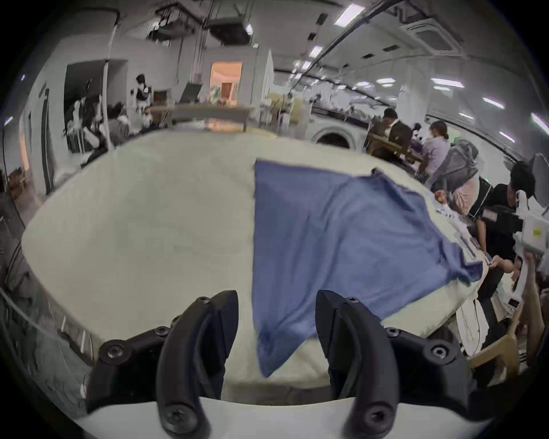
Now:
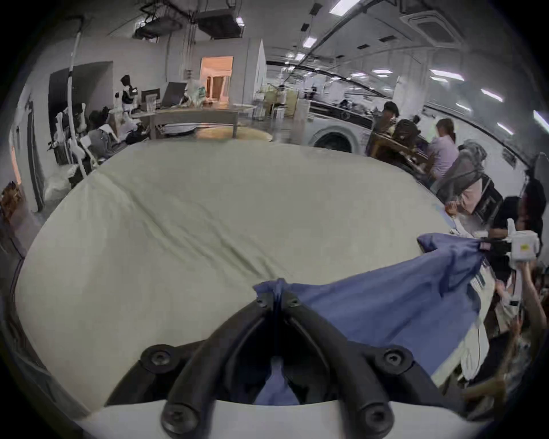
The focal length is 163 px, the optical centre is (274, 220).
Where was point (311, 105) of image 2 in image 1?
[313, 108]
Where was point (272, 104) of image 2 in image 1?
[278, 110]
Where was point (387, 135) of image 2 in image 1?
[383, 137]
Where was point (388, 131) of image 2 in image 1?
[385, 133]
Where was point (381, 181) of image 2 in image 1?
[372, 169]
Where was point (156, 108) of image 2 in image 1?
[175, 103]
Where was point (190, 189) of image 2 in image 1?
[211, 155]
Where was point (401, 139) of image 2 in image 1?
[395, 140]
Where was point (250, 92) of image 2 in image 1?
[258, 97]
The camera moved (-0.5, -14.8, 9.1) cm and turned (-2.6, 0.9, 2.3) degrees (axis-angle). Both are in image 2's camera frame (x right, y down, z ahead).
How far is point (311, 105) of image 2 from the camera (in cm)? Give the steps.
Match in image 1: (313, 108)
Lens distortion: too large to triangulate
Estimated depth ≈ 99.2 cm
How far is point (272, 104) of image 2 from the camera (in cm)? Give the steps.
Match in image 1: (278, 110)
Lens distortion: too large to triangulate
Estimated depth ≈ 522.4 cm
